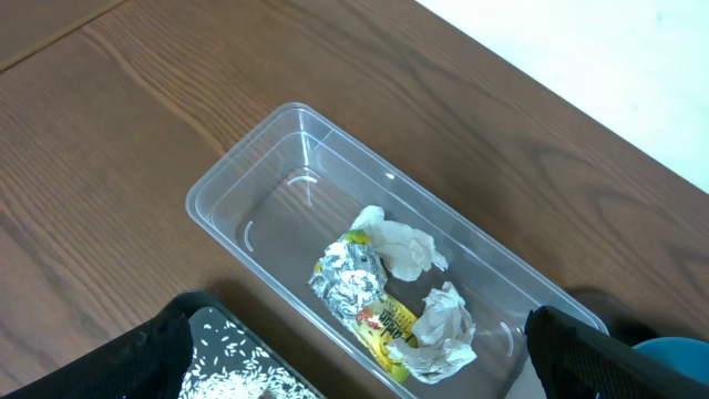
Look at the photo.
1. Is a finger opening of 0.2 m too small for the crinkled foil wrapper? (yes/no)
no
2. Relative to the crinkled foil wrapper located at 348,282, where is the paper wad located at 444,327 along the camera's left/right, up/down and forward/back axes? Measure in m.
0.085 m to the right; 0.041 m down; 0.002 m forward
